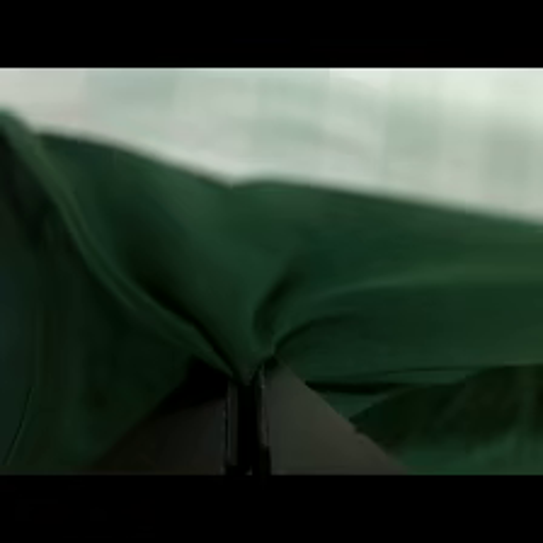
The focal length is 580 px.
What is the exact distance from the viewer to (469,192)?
33.9cm

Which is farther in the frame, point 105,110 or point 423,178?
point 423,178

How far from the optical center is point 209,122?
0.26 m

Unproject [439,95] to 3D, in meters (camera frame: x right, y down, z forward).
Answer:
(0.103, -0.102, 0.320)

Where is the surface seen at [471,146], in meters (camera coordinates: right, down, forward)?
(0.126, -0.078, 0.336)

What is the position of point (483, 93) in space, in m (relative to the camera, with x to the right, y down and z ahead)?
(0.133, -0.108, 0.335)

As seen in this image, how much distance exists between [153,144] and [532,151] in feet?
0.80

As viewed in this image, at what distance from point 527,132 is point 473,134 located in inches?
1.80

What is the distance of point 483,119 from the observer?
338mm

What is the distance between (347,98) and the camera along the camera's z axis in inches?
11.54

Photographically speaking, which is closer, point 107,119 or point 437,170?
point 107,119

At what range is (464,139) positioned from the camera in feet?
1.09

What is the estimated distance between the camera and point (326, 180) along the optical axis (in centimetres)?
29.1

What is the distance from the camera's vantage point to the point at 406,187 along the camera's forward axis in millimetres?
316

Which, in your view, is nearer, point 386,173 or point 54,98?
point 54,98

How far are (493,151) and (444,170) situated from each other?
41mm

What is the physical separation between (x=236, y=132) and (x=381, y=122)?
8.5 centimetres

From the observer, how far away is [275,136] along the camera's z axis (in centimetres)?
27.7

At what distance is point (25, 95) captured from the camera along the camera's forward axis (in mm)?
222

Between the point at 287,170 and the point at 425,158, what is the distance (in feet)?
0.29
